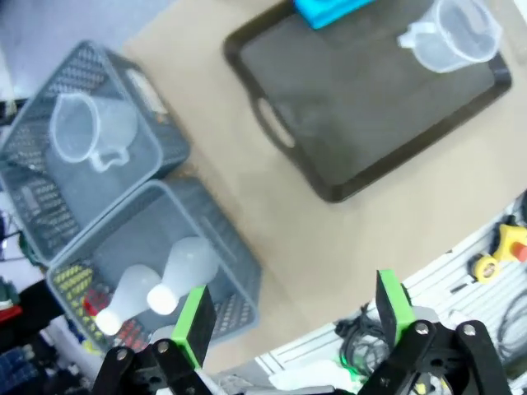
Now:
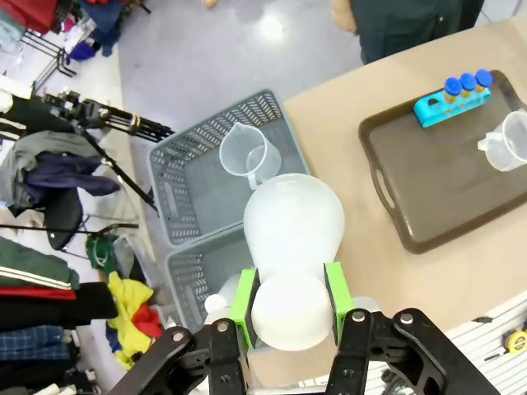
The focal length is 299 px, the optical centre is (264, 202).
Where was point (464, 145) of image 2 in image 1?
[377, 44]
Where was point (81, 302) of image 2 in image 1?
[30, 312]
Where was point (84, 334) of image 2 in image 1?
[53, 330]
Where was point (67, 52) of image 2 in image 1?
out of view
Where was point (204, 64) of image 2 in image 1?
[83, 16]
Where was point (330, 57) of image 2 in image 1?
out of view
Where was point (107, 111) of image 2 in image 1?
out of view
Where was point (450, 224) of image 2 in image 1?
[376, 152]
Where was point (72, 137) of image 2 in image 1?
out of view
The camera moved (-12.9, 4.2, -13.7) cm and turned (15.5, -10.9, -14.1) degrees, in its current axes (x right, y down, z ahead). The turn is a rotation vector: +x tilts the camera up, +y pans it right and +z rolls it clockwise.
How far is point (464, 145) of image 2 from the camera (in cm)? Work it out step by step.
Match in image 1: (377, 44)
Lens distortion: too large to triangulate
Depth by eye ≈ 51.3 cm
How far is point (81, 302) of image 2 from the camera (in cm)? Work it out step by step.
Match in image 1: (30, 312)
Lens distortion: too large to triangulate
Depth by eye ≈ 122.9 cm
